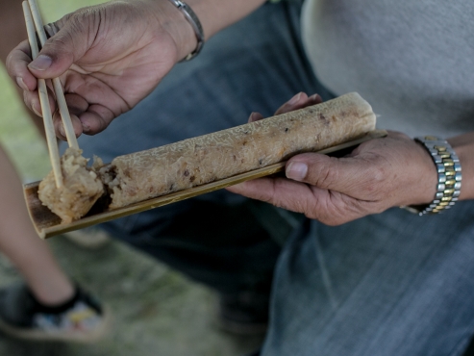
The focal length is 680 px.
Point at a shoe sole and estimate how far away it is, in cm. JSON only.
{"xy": [52, 334], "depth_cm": 109.7}
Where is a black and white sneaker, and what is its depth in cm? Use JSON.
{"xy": [46, 317], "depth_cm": 109.3}
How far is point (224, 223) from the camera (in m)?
1.07
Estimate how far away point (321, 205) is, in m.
0.72
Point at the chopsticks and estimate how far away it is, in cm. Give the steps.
Position in the image: (44, 99)
Opposite edges: (25, 1), (60, 188)
Size in the image = sqrt((60 - 25)**2 + (188 - 1)**2) = 190 px
Actual size ~ 17.0 cm
Depth = focal length * actual size / size in the image = 680 * 17.0 / 190 = 60.8 cm
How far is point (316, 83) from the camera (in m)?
0.95
